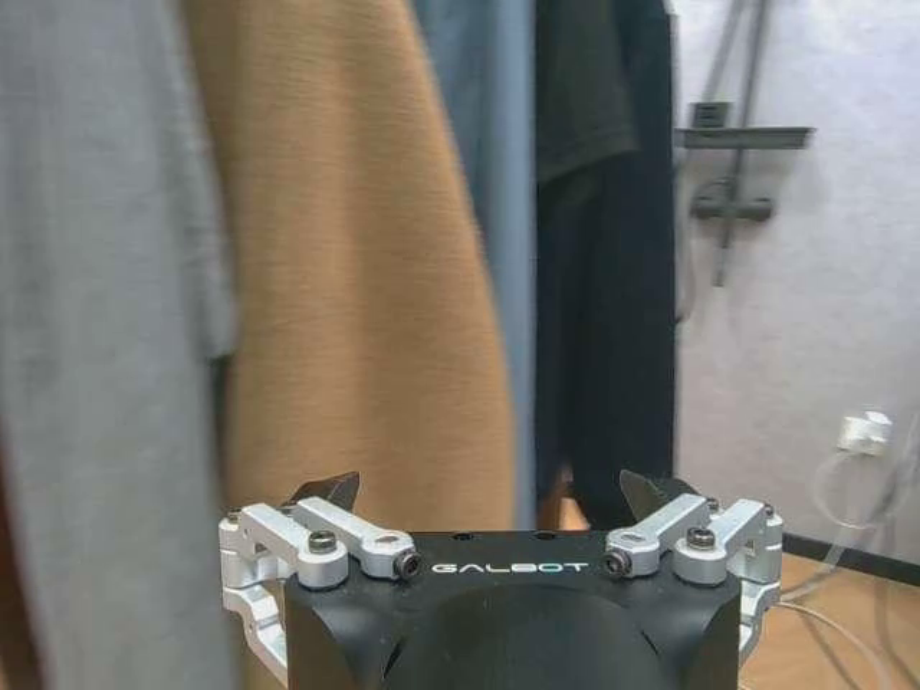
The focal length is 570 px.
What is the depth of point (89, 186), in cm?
19.3
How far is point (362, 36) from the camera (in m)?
0.23
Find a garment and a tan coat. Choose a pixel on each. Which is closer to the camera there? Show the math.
Garment: at (117, 301), depth ≈ 20.4 cm
Tan coat: at (368, 367), depth ≈ 27.3 cm
Depths: 20.4 < 27.3
Closer to the camera: garment
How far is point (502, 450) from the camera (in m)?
0.29
